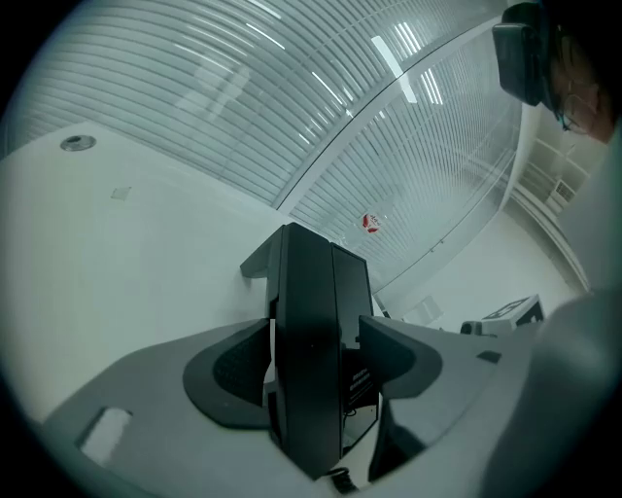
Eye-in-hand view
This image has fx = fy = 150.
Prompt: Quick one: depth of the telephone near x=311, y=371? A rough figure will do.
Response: It's about 8 cm away.

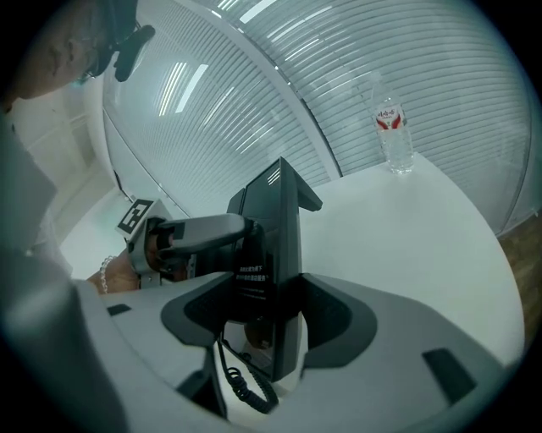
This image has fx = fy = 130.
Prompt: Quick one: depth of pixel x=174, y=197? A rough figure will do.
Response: It's about 87 cm away.

